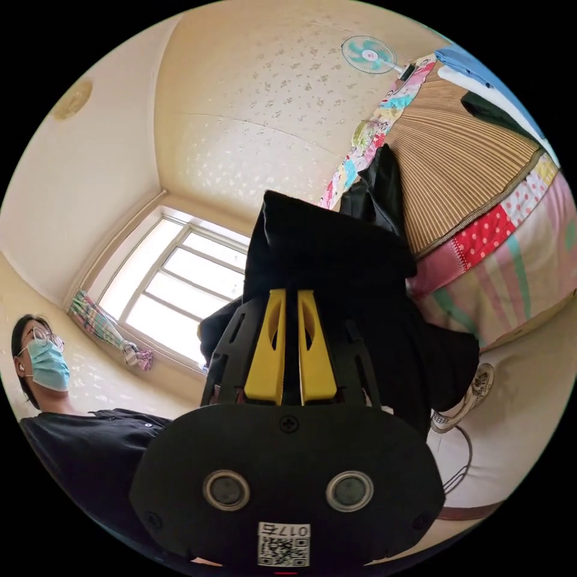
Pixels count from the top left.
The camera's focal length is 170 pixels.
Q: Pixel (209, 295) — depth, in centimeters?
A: 189.7 cm.
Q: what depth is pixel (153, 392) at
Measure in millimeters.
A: 1003 mm from the camera.
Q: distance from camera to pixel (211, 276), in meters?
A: Somewhere near 2.015 m.
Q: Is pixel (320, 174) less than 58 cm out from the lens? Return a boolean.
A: false
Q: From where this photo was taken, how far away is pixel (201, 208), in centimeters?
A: I'd say 211.6 cm.
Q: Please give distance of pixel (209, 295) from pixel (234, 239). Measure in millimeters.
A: I get 889 mm.
